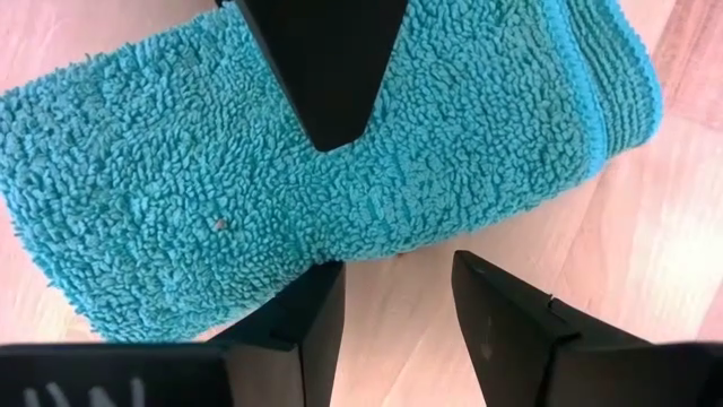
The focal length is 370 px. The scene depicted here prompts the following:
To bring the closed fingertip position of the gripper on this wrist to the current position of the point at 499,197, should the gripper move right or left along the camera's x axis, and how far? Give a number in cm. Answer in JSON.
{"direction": "right", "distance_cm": 2.5}

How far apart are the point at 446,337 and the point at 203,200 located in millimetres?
84

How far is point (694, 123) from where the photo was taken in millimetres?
114

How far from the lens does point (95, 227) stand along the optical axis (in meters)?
0.09

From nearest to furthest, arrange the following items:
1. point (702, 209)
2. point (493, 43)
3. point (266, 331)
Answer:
point (266, 331), point (493, 43), point (702, 209)

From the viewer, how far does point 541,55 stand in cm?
9.0

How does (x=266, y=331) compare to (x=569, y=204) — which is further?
(x=569, y=204)

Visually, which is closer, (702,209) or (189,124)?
(189,124)

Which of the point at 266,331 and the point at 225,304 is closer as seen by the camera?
the point at 266,331

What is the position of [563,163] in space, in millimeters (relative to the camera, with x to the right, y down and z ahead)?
(50, -11, 92)

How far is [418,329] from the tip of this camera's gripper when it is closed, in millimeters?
23

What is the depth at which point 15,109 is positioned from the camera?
90 mm

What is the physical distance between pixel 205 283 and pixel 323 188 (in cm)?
4.1

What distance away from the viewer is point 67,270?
0.309 feet

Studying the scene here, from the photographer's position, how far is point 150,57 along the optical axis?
3.59 inches

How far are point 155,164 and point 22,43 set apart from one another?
0.08 metres

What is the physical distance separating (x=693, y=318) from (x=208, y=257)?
0.486 ft

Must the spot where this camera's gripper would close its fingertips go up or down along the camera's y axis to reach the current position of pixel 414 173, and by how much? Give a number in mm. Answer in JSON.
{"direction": "up", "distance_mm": 28}

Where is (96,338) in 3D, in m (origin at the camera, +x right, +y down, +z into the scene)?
(-0.089, 0.043, 0.120)

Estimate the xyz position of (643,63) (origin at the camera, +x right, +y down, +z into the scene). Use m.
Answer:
(0.070, -0.036, 0.091)

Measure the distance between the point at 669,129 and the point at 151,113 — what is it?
0.15 m

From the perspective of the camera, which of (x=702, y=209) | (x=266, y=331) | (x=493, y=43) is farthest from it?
(x=702, y=209)

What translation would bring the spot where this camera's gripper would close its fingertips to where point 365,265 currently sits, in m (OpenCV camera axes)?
(-0.010, 0.000, 0.008)

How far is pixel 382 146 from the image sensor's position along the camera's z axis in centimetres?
9.3

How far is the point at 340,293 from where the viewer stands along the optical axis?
0.291 ft

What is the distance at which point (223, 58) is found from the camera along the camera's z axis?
9.3 centimetres

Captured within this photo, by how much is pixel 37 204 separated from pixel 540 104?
12.9cm
